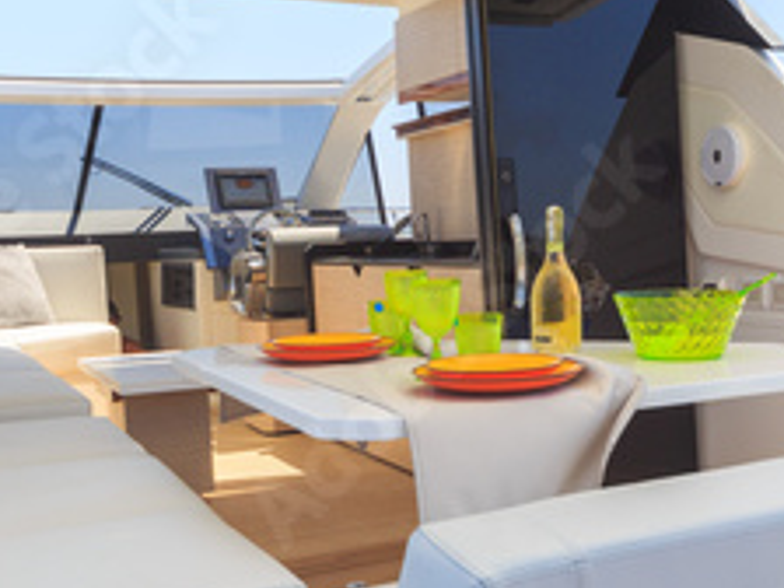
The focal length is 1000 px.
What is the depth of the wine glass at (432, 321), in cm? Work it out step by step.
Edge pixels: (436, 277), (432, 356)
Physical size ≈ 15.9 cm
Size in the image = √((436 − 432)² + (356 − 277)²) = 79 px
Distance from the camera = focal length × physical size / size in the image = 1000 × 15.9 / 79 = 201.3 cm
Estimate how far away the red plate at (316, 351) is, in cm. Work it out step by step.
Edge pixels: (263, 353), (385, 350)
Physical size ≈ 24.9 cm
Size in the image = √((385 − 263)² + (353 − 350)²) = 122 px
Distance from the camera = focal length × physical size / size in the image = 1000 × 24.9 / 122 = 204.1 cm
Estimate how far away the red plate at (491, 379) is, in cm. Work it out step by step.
Edge pixels: (419, 381), (584, 373)
Physical size ≈ 25.6 cm
Size in the image = √((584 − 419)² + (381 − 373)²) = 165 px
Distance from the camera = focal length × physical size / size in the image = 1000 × 25.6 / 165 = 155.2 cm
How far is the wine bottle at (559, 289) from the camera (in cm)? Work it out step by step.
Edge pixels: (556, 205), (556, 354)
Physical size ≈ 30.9 cm
Size in the image = 354 − 205 = 149 px
Distance from the camera = focal length × physical size / size in the image = 1000 × 30.9 / 149 = 207.4 cm
